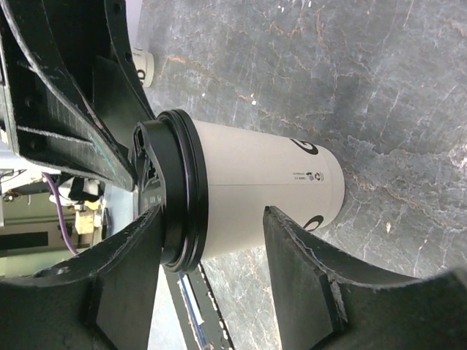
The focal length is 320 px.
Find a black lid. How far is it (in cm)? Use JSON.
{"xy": [167, 155], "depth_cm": 14.4}
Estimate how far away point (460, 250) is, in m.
0.147
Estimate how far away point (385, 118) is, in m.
0.179
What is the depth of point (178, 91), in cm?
45.7
